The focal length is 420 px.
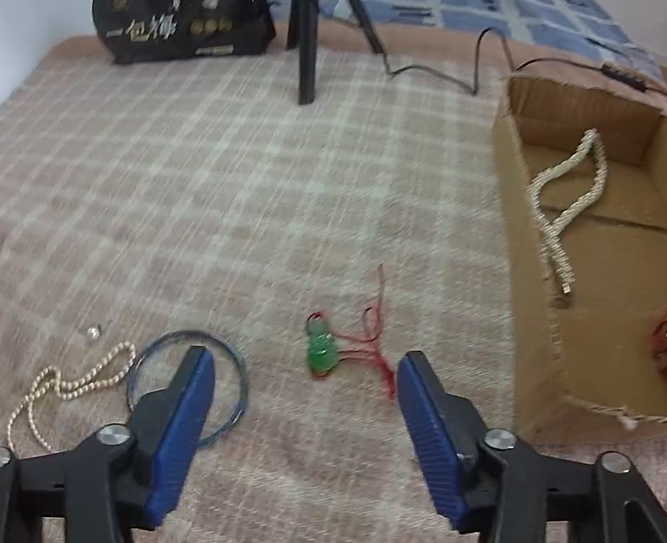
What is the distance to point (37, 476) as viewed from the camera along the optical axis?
0.199ft

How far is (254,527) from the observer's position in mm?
172

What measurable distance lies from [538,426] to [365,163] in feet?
0.740

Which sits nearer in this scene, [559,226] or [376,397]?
[376,397]

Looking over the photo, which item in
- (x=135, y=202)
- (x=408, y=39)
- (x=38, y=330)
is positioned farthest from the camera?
(x=408, y=39)

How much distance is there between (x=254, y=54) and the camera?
0.448 meters

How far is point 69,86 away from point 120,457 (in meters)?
0.575

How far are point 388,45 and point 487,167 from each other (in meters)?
0.237

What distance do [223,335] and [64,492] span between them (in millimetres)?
179

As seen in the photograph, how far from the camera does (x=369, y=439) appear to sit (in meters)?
0.197

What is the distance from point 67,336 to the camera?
232 mm

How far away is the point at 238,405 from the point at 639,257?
0.935 ft

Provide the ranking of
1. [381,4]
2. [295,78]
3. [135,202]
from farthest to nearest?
1. [381,4]
2. [295,78]
3. [135,202]

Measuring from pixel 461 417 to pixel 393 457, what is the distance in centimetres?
11.9

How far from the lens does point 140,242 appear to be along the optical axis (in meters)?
0.278

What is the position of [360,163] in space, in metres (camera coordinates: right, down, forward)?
(0.021, -0.083, 0.316)

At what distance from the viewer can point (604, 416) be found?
5.30 inches

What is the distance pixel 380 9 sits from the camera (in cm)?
57.4

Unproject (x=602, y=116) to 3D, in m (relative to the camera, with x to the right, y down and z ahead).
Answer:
(0.231, -0.125, 0.285)

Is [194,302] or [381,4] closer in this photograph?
[194,302]

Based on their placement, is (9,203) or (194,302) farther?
(9,203)

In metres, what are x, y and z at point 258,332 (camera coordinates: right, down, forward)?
(-0.042, 0.035, 0.233)

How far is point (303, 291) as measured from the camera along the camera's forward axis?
248 millimetres
